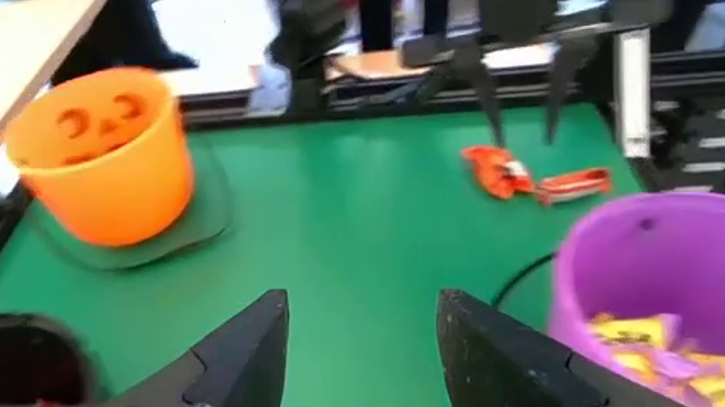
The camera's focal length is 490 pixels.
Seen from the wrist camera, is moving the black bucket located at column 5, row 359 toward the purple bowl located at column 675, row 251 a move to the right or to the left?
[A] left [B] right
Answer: [B]
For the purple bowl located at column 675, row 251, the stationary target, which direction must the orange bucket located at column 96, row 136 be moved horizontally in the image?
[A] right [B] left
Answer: [A]
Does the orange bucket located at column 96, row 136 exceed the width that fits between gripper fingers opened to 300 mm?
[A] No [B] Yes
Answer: [A]
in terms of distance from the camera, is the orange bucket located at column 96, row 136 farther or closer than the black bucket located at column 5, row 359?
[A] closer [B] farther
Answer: [B]
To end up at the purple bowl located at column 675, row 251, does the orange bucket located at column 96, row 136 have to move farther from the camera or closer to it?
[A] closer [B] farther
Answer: [A]
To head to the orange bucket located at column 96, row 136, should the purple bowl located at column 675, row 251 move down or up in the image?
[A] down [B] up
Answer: [B]
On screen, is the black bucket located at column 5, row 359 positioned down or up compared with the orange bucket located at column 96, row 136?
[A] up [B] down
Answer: [B]
